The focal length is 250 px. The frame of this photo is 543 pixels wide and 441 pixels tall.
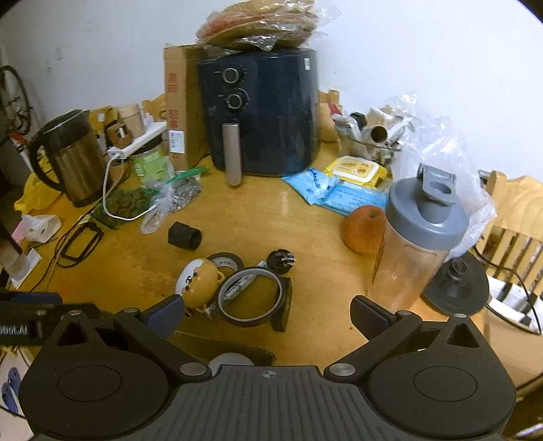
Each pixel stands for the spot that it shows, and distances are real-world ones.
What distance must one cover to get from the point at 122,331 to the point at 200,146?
637mm

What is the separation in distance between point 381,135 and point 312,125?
0.184m

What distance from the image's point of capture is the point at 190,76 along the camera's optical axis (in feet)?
1.515

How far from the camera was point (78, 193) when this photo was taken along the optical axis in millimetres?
579

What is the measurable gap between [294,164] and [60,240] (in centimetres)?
61.8

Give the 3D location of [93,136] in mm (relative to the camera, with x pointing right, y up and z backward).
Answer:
(-490, 277, -550)

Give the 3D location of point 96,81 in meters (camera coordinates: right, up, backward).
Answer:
(-0.940, 0.843, -0.960)

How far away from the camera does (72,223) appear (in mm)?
543

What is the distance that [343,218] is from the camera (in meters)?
0.467

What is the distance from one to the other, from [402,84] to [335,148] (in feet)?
0.986

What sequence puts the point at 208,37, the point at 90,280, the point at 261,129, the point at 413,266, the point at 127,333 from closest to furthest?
the point at 127,333 < the point at 413,266 < the point at 208,37 < the point at 90,280 < the point at 261,129

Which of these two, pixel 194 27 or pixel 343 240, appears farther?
pixel 194 27

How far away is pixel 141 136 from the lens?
52.1 cm

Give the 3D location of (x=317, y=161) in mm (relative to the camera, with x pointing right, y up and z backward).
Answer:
(125, 188, -623)

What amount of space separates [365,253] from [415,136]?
0.715 feet

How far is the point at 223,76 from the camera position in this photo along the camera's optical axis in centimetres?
41.4

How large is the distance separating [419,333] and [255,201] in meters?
0.466

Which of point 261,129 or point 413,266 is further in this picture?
point 261,129

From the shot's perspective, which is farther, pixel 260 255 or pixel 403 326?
pixel 260 255

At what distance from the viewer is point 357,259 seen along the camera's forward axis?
39.2cm

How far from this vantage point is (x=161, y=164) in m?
0.579

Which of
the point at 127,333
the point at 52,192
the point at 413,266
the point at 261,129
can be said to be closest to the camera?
the point at 127,333

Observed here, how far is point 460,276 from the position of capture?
1.003ft
